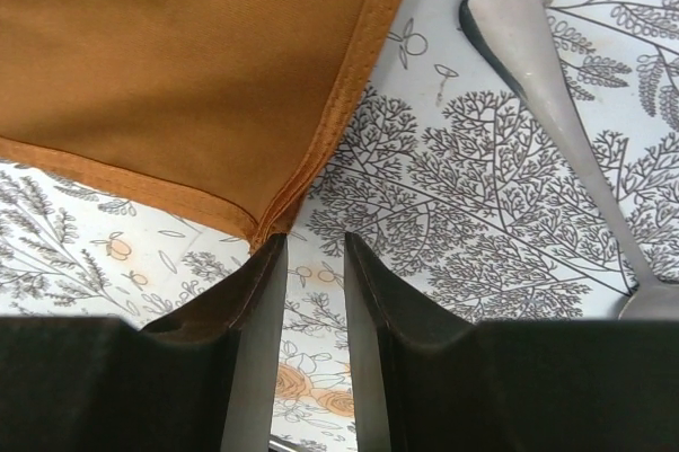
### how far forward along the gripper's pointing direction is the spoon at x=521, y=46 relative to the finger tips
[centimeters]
1.6cm

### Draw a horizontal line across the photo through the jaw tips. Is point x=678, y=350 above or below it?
below

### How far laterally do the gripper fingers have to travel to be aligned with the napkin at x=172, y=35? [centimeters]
4.0cm to the left

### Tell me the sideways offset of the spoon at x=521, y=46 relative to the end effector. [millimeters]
52mm to the right

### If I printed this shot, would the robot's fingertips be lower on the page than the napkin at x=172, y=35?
yes

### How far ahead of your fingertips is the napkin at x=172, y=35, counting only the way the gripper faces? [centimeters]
3.0cm

